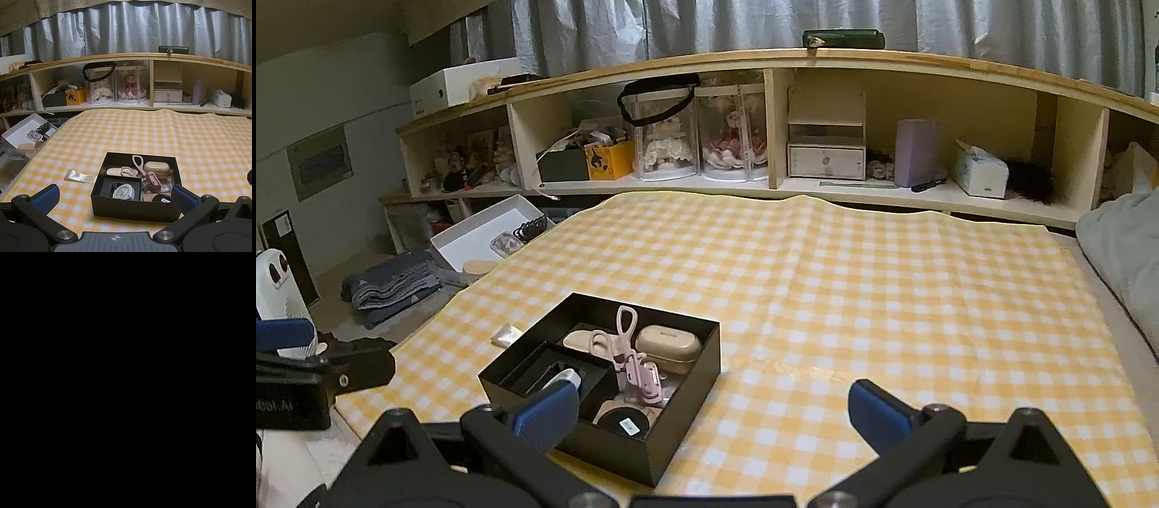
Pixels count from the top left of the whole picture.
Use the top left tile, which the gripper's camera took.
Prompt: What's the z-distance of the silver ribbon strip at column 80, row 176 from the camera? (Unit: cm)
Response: about 46.9 cm

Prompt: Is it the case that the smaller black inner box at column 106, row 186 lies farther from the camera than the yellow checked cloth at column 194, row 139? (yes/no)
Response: no

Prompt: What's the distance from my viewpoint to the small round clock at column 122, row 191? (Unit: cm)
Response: about 37.4 cm

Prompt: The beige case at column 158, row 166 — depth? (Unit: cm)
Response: about 44.4 cm

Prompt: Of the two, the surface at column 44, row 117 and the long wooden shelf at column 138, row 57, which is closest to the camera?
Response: the long wooden shelf at column 138, row 57

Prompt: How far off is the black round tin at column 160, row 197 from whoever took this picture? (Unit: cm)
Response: about 36.0 cm

